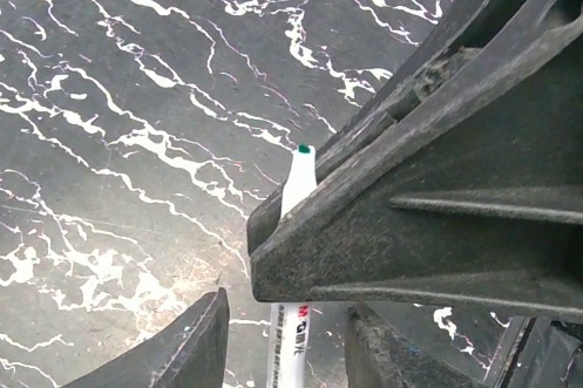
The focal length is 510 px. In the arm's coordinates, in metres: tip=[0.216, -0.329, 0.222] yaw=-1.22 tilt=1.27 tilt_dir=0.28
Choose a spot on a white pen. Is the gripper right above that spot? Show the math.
White pen: at (290, 313)
Spot straight below the gripper: (283, 308)
Error right in the image: about -0.003 m
Error up in the image: about -0.008 m
Image right, in the arm's axes = (cos(yaw), sin(yaw)) = (cos(-1.22), sin(-1.22)) = (0.344, -0.939)
Image up, in the arm's axes = (-sin(yaw), cos(yaw)) = (0.939, 0.344)
Move = error right * image right + error up * image up = -0.003 * (0.344, -0.939) + (-0.008) * (0.939, 0.344) = (-0.009, 0.000) m
New position = tip + move = (0.216, -0.329) + (-0.009, 0.000) = (0.207, -0.329) m
Length of the move = sqrt((-0.009)^2 + 0.000^2) = 0.009 m
Lined up (within 0.02 m)? 0.009 < 0.02, so yes
